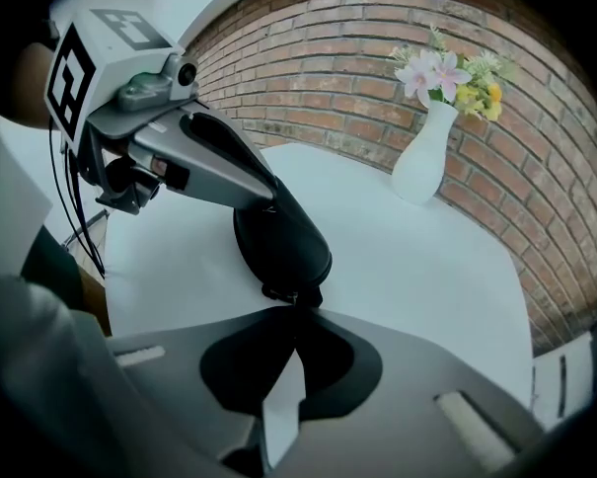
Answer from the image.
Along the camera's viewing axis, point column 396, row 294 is 14 cm out.
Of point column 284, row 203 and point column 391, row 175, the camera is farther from point column 391, row 175.
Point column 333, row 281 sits 15 cm from the camera.
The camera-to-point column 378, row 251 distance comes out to 18 cm.
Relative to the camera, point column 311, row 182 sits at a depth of 29 cm.
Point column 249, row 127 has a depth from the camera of 61 cm.
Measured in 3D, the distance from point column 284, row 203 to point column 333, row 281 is 9 cm.
